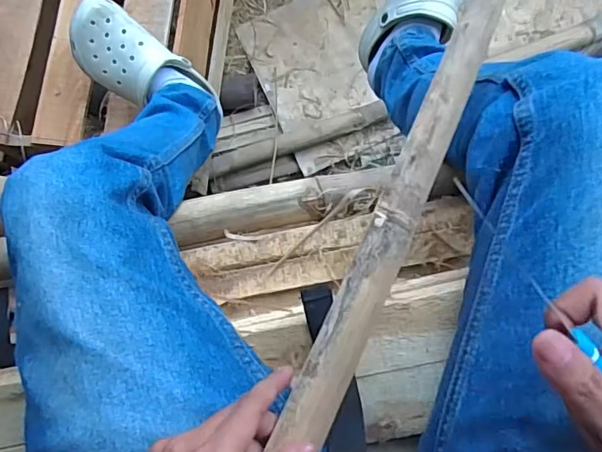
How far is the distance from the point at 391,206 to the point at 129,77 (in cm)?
49.7

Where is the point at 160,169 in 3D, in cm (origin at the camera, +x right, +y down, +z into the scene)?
(-12.8, -5.2, 44.4)

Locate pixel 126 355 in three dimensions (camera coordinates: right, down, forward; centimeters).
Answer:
(-11.2, 8.1, 31.9)

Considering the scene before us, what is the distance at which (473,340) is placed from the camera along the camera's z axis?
13.66 inches

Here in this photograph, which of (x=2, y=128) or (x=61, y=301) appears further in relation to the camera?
(x=2, y=128)

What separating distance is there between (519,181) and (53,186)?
0.321m

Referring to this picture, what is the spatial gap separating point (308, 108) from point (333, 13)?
0.789 feet

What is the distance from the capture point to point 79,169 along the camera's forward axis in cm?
36.3

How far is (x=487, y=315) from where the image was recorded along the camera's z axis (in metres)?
0.344

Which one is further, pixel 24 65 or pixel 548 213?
pixel 24 65

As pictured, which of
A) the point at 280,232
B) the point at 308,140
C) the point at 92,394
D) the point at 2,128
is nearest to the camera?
the point at 92,394

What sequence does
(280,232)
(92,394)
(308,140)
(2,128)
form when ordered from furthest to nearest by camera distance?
(308,140), (2,128), (280,232), (92,394)

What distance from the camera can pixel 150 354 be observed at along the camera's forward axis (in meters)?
0.326

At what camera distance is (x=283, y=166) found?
3.869 feet

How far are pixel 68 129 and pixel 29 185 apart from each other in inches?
20.03

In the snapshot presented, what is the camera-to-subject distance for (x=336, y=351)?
33.3 centimetres

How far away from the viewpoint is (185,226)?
48.3cm

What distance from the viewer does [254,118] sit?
118.3cm

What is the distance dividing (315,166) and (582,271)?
34.88 inches

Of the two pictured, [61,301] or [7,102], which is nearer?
[61,301]

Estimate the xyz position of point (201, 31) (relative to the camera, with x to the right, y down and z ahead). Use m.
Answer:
(-0.198, -0.385, 0.958)

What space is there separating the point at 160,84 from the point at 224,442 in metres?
0.548

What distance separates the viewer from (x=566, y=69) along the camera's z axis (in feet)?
1.197
